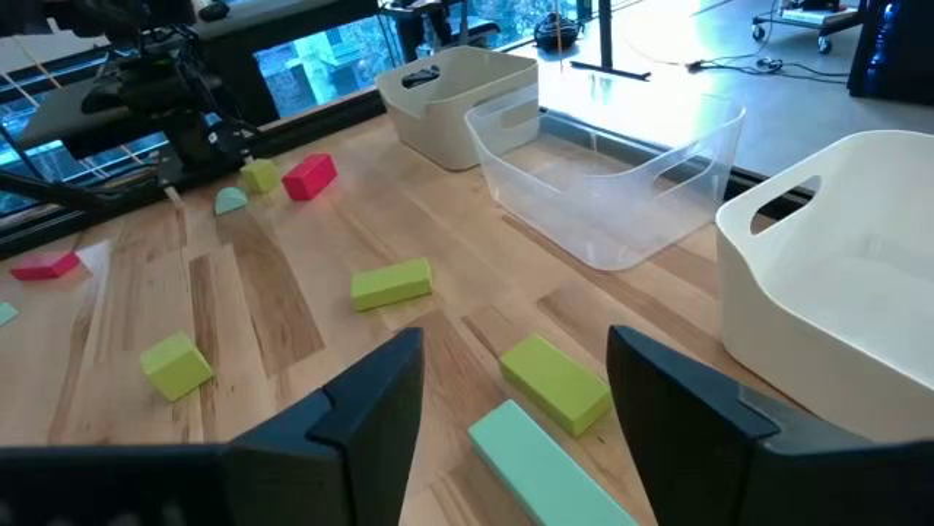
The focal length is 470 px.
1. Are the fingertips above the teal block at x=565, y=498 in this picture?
yes
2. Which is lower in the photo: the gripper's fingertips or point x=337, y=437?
point x=337, y=437
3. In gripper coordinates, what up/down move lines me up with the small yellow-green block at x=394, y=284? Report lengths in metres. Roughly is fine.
0.08 down
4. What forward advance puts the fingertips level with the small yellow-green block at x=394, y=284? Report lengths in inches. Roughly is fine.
9
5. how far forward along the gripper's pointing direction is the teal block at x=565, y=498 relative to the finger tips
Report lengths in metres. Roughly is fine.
0.06
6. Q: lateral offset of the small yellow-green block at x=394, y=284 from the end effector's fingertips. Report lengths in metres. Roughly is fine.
0.07 left
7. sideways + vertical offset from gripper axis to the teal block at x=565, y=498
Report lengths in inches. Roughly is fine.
1 right, 4 down
